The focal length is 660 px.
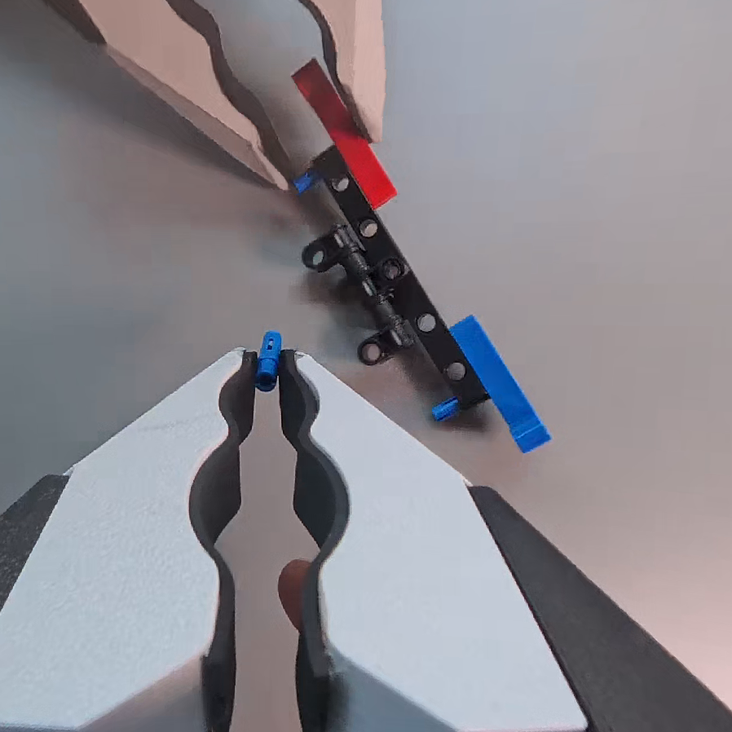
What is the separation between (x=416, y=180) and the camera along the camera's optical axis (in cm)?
21.9

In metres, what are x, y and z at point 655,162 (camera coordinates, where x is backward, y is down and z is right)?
(-0.240, -0.066, 0.093)

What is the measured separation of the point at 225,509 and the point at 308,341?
0.322 feet

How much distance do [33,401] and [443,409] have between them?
0.12m

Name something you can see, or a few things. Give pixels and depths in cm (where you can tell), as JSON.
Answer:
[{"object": "assembly", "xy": [390, 280], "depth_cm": 18.7}, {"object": "small blue pin", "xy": [267, 366]}]

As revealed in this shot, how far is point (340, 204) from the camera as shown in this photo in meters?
0.19

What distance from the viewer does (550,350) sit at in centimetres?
21.1

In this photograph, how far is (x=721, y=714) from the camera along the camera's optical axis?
6.8 centimetres

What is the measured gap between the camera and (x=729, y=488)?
20.9 cm

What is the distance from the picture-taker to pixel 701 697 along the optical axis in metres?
0.07

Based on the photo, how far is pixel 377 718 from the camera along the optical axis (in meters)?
0.07

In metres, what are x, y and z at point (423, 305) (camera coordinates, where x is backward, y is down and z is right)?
(-0.187, -0.016, 0.014)

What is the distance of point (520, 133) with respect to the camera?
233 millimetres
